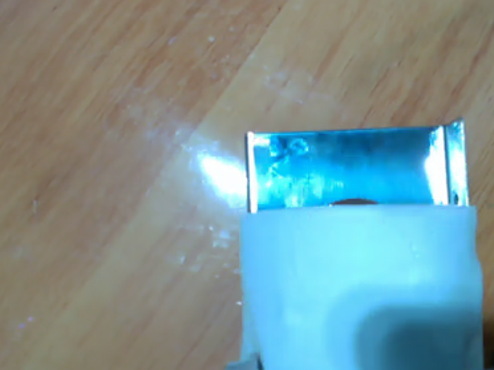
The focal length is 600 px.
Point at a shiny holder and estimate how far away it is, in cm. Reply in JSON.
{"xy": [352, 166], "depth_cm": 28.9}
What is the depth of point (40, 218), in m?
0.30
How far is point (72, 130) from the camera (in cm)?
30.0
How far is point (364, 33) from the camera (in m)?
0.30
